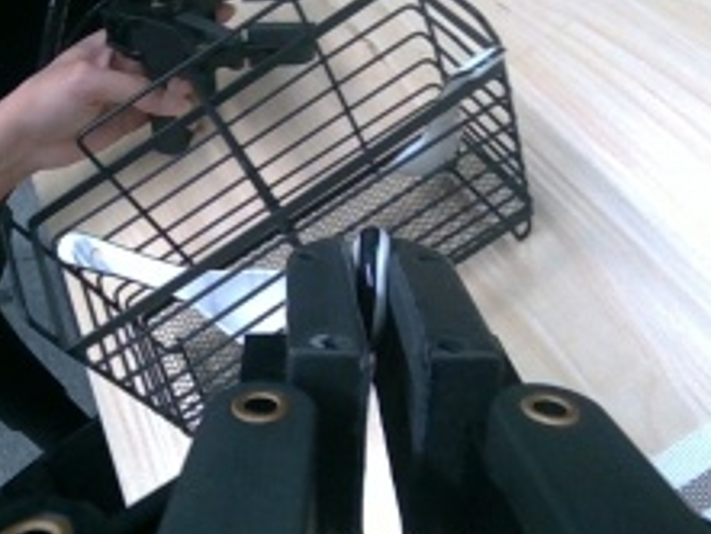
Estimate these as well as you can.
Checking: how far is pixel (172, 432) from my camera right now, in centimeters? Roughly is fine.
About 38 cm.

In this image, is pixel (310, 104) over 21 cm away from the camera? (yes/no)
Yes.

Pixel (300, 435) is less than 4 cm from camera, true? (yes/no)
No.

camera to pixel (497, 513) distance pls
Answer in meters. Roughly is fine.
About 0.07 m.

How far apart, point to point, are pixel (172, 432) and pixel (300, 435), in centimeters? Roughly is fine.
About 33 cm.

